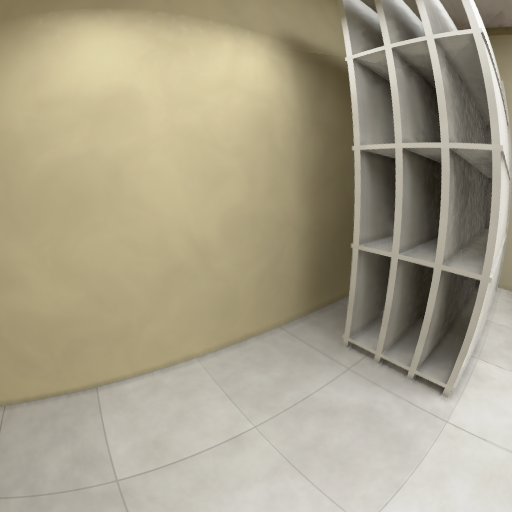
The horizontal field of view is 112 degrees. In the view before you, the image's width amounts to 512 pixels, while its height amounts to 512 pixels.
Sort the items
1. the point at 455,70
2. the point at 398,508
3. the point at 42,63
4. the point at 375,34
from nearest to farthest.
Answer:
the point at 398,508 → the point at 42,63 → the point at 455,70 → the point at 375,34

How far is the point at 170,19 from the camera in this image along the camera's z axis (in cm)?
88.9

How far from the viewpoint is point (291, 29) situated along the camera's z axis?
1.276 m

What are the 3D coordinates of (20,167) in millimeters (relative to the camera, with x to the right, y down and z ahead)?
(-968, -364, 724)

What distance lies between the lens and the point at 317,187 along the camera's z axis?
1.662 m

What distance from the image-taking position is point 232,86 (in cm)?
118.0

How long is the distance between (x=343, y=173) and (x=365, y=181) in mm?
642

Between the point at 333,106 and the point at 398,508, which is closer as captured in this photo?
the point at 398,508

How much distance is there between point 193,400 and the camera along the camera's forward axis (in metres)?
1.069

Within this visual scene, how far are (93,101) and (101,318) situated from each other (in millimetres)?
983

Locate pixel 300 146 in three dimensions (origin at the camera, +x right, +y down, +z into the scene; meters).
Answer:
(0.276, -0.679, 1.514)

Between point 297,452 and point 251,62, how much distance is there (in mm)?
1883

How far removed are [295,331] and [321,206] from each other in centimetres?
85.2

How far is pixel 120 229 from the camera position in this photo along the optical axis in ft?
3.430

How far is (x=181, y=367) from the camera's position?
1.307 metres

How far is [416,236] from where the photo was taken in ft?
3.860

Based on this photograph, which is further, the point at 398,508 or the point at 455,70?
the point at 455,70

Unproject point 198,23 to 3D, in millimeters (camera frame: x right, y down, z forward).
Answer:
(-302, -1223, 971)

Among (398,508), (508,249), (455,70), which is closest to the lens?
(398,508)

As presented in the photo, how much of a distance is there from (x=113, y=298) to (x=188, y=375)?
552mm

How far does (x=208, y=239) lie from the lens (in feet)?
4.279

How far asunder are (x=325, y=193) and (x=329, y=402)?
1.298 meters

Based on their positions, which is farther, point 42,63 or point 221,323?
point 221,323
